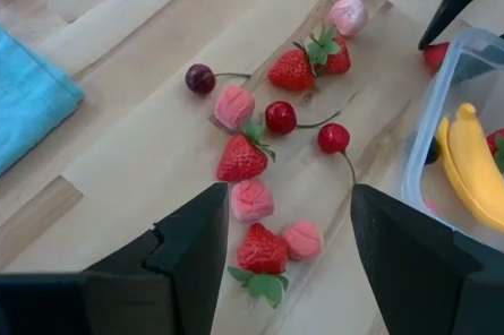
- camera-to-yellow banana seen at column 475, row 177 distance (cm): 26.4
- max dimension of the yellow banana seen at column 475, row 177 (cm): 8.5
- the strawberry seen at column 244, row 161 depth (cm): 24.6
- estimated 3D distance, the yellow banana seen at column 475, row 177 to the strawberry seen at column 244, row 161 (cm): 16.8
